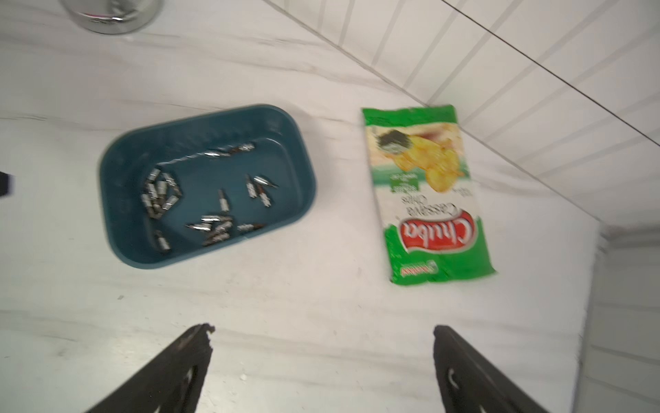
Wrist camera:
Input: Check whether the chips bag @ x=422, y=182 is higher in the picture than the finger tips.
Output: Yes.
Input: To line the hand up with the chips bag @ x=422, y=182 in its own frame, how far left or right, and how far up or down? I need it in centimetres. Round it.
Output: Right: 17 centimeters, then down: 5 centimeters.
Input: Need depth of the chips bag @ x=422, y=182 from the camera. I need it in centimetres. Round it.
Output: 39 centimeters.
